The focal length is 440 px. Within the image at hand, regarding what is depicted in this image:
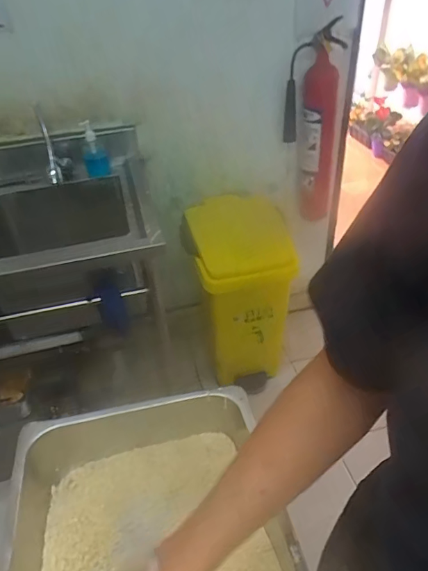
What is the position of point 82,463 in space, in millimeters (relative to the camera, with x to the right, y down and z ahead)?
(-198, 268, 664)

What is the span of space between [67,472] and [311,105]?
1331 millimetres

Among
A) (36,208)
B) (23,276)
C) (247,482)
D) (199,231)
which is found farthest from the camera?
(199,231)

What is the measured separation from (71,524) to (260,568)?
0.26 meters

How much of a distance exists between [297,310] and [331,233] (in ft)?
1.27

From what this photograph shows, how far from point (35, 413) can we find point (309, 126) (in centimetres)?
129.4

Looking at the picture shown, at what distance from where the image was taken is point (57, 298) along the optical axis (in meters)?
1.17

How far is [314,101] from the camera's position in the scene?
4.901ft

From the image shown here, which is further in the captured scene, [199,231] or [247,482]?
[199,231]

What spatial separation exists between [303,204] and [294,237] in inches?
7.66

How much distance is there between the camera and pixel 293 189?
1.73m

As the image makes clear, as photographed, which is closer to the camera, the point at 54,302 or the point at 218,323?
the point at 54,302

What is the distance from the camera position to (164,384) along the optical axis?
1.72m

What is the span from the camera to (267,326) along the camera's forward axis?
5.261 ft

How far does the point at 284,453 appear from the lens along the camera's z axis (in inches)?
16.09

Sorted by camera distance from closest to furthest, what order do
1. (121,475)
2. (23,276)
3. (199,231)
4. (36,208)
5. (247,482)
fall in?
(247,482), (121,475), (23,276), (36,208), (199,231)

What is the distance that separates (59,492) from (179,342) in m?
1.13

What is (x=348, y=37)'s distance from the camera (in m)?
1.44

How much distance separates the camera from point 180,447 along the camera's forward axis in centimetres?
67.9

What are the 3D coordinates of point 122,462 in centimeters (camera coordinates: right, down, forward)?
(-13.7, 26.5, 66.3)

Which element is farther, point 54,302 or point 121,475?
point 54,302

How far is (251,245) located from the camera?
173.4cm

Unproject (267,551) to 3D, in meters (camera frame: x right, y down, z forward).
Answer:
(0.063, 0.318, 0.528)
